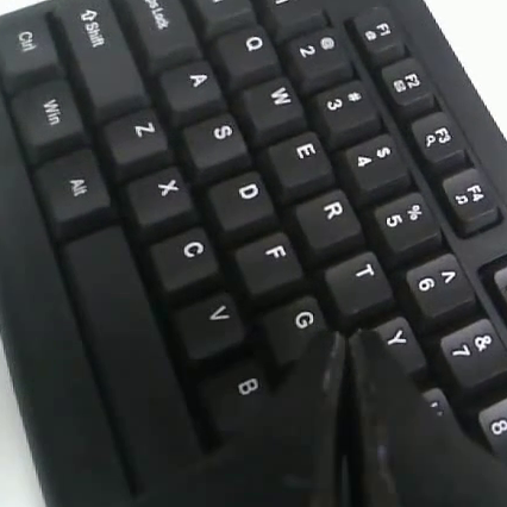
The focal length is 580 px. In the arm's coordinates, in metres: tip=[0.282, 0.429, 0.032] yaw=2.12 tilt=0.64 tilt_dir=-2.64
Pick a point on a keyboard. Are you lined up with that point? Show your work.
Keyboard: pixel (221, 169)
Going straight down, the gripper lands at: (339, 406)
Error right in the picture ≈ -0.033 m
Error up in the picture ≈ 0.061 m
Picture right, in the arm's axes = (cos(yaw), sin(yaw)) = (cos(2.12), sin(2.12)) = (-0.522, 0.853)
Picture up, in the arm's axes = (-sin(yaw), cos(yaw)) = (-0.853, -0.522)
Move = error right · picture right + error up · picture up = -0.033 · (-0.522, 0.853) + 0.061 · (-0.853, -0.522) = (-0.035, -0.060) m
New position = tip + move = (0.282, 0.429) + (-0.035, -0.060) = (0.247, 0.369) m
Length of the move = √((-0.035)² + (-0.060)²) = 0.069 m
Lined up (within 0.02 m)? 0.069 ≥ 0.02, so no
